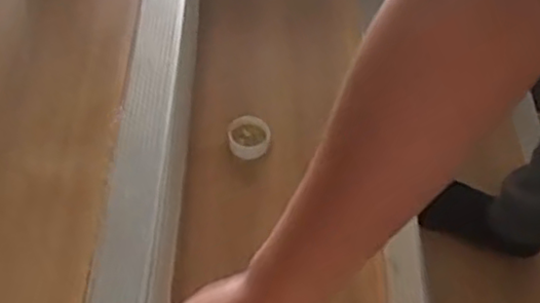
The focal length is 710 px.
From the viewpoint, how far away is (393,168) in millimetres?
354

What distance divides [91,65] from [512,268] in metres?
0.662

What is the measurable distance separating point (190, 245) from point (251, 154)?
0.429 ft

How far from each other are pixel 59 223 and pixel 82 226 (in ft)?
0.061

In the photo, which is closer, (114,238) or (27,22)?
(114,238)

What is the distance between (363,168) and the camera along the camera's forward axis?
0.356m

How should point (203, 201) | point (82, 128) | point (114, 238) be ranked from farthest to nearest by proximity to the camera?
point (203, 201) > point (82, 128) > point (114, 238)

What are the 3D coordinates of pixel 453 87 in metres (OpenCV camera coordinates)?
(0.087, -0.030, 0.335)

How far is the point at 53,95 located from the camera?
618 mm

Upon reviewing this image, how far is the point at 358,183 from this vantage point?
0.360 meters

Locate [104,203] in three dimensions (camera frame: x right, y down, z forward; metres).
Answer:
(-0.132, 0.042, 0.562)

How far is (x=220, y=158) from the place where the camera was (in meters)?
0.823

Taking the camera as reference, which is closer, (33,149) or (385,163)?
(385,163)

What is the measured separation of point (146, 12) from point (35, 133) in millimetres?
165

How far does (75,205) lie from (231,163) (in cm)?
29.1

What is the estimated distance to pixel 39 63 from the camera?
634mm

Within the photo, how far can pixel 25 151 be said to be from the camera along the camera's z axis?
0.581m

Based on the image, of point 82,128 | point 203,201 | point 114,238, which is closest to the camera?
point 114,238

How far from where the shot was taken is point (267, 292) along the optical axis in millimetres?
391

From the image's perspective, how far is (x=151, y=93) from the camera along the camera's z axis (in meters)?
0.631

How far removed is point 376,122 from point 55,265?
294 millimetres

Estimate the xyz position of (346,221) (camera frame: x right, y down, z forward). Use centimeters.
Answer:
(4.0, 3.6, 36.9)

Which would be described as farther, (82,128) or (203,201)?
(203,201)
